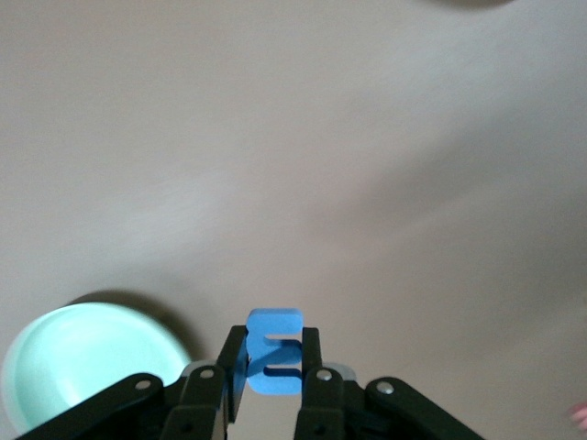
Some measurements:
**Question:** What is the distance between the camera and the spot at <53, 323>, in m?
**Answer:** 0.367 m

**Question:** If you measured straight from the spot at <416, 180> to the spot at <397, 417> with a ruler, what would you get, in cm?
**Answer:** 27.9 cm

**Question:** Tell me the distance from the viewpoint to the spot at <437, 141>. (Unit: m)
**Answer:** 0.337 m

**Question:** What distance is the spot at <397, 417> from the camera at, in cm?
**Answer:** 9.7 cm

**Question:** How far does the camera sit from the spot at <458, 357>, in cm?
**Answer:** 37.7 cm

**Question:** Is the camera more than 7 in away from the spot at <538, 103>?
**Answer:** yes

